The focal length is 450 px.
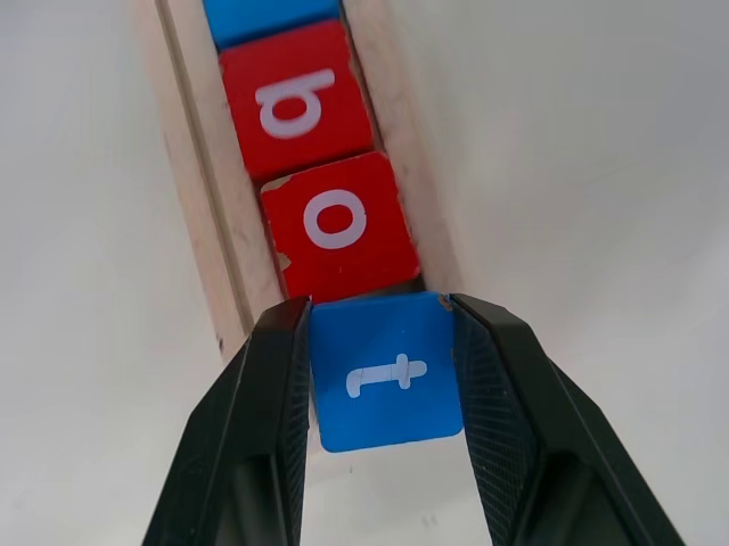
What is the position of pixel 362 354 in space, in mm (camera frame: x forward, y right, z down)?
(94, 1, 17)

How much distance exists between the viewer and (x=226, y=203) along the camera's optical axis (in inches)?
4.24

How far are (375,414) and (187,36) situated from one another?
0.100 m

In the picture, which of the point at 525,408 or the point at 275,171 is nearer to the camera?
the point at 525,408

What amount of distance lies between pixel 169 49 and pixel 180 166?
0.094 feet

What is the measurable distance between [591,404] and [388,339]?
4.0cm

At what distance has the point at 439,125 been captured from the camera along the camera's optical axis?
0.116 metres

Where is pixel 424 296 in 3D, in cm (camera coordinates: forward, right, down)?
(9.4, 1.4, 0.5)

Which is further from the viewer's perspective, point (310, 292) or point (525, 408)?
point (310, 292)

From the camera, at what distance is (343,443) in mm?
98

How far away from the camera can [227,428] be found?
0.061 m

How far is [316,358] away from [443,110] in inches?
2.79

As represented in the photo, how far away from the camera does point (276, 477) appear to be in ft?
0.199

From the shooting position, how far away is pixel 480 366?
0.259ft

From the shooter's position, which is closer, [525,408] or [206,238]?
[525,408]

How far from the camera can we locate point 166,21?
108mm

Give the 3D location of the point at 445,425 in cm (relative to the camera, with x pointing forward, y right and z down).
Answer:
(9.9, 1.9, 3.4)

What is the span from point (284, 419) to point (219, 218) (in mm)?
61

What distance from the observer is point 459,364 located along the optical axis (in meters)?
0.093

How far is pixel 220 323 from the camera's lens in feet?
0.358

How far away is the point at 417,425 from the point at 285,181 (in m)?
0.061
